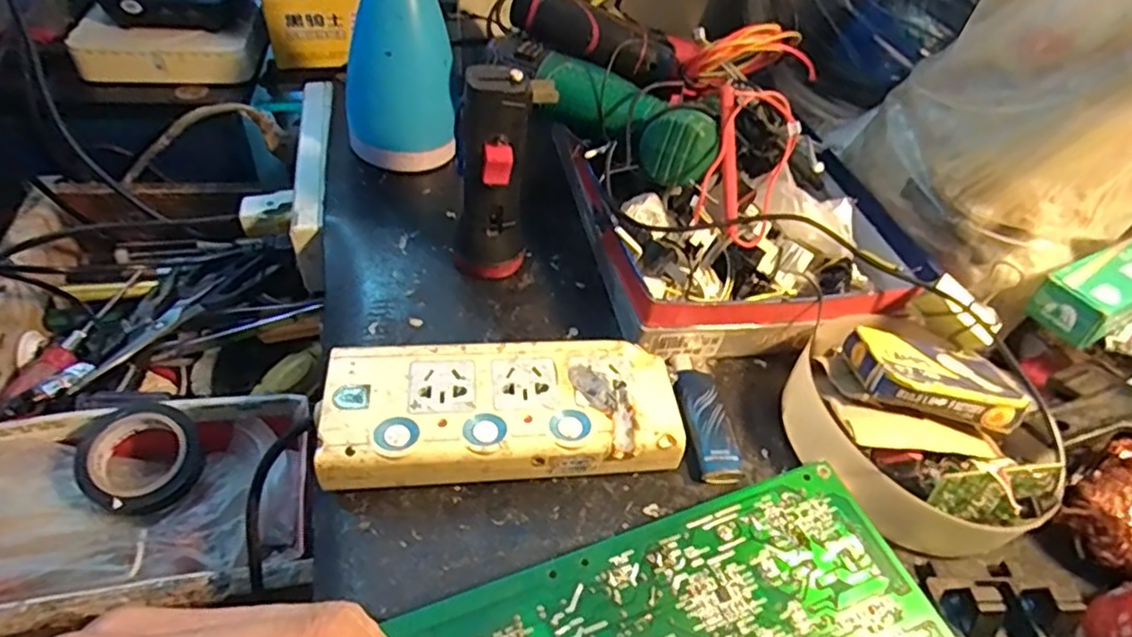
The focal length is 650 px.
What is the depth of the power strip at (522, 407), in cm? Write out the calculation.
Endpoints: (315, 421), (678, 404)
Actual size ~ 18.6 cm
Size in pixels = sqrt((678 - 315)**2 + (421 - 404)**2) = 363 px
Distance from the camera = focal length * actual size / size in pixels = 650 * 18.6 / 363 = 33.3 cm
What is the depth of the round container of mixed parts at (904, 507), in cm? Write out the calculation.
Endpoints: (816, 325), (1028, 531)
Actual size ~ 15.8 cm
Size in pixels = sqrt((1028 - 816)**2 + (531 - 325)**2) = 296 px
Distance from the camera = focal length * actual size / size in pixels = 650 * 15.8 / 296 = 34.7 cm
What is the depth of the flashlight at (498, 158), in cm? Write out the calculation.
Endpoints: (498, 65), (486, 279)
Actual size ~ 12.8 cm
Size in pixels = sqrt((498 - 486)**2 + (279 - 65)**2) = 214 px
Distance from the camera = focal length * actual size / size in pixels = 650 * 12.8 / 214 = 38.9 cm
